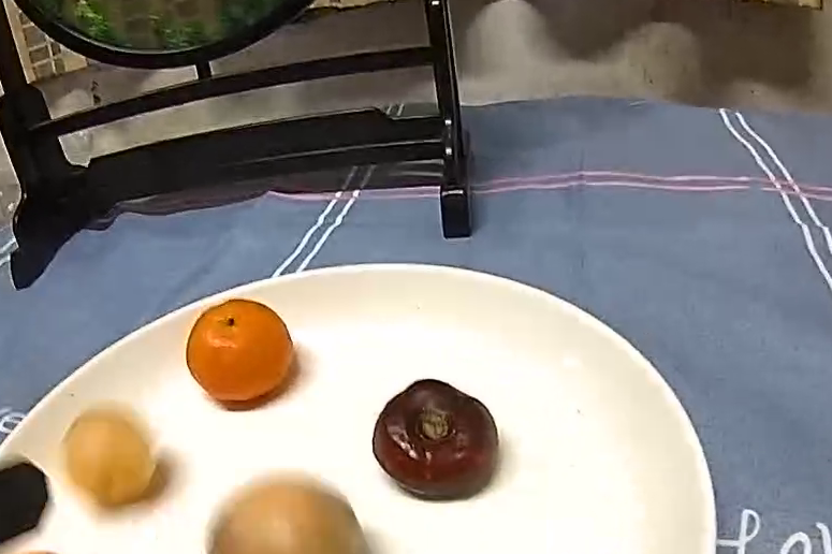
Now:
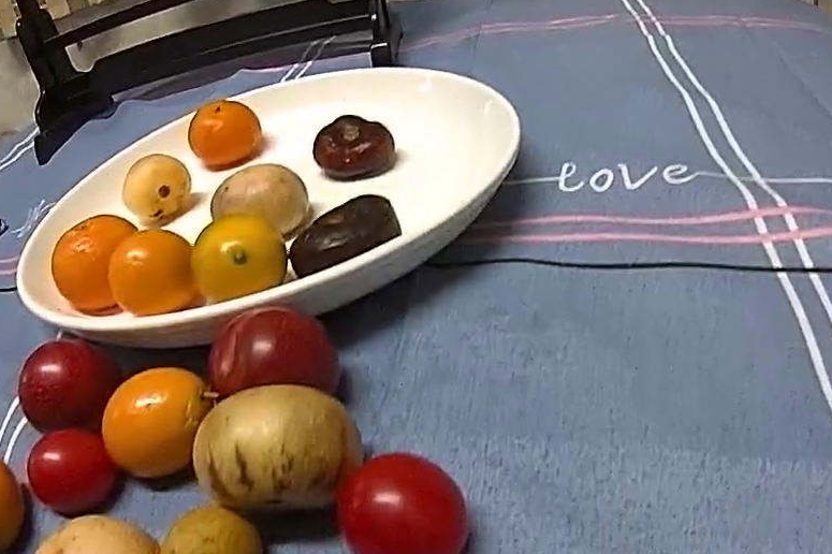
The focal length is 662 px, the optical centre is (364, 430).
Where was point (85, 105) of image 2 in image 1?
[76, 211]
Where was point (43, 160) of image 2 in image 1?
[21, 284]
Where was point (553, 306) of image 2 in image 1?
out of view
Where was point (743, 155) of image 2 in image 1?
out of view
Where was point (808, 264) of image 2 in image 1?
out of view
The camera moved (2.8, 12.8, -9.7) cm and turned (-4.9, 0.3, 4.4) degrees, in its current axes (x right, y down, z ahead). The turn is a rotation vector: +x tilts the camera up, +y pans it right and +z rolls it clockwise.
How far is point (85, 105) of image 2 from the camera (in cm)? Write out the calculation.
Match in image 1: (76, 211)
Lens distortion: too large to triangulate
Estimated depth ~ 60.0 cm
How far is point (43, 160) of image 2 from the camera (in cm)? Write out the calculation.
Match in image 1: (21, 284)
Lens distortion: too large to triangulate
Estimated depth ~ 54.1 cm
